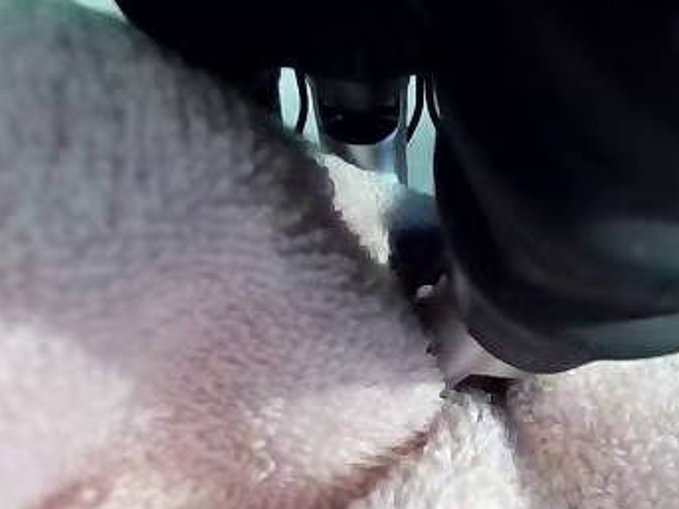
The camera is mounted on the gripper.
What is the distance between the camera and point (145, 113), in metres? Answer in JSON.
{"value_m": 0.096}

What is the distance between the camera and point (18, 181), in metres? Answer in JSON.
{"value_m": 0.093}

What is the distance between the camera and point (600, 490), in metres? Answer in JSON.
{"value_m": 0.076}

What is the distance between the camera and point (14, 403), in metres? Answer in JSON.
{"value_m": 0.091}

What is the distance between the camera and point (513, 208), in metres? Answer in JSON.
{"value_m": 0.068}

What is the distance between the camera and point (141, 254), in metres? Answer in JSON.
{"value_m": 0.093}

